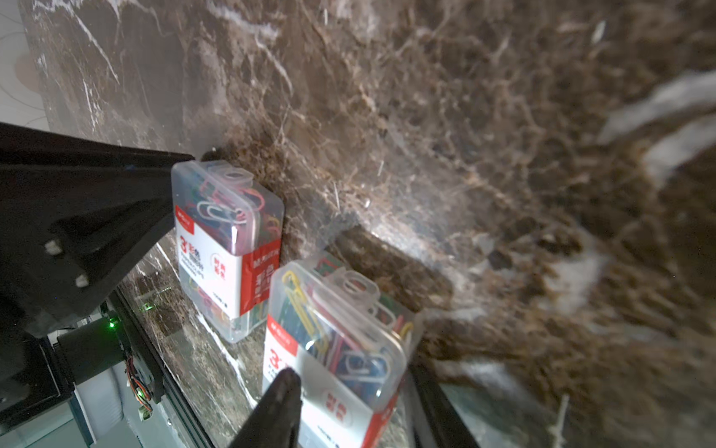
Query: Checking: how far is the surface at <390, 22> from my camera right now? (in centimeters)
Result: 7.5 centimetres
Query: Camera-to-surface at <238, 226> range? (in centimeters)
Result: 10.8 centimetres
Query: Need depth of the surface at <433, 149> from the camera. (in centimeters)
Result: 7.7 centimetres
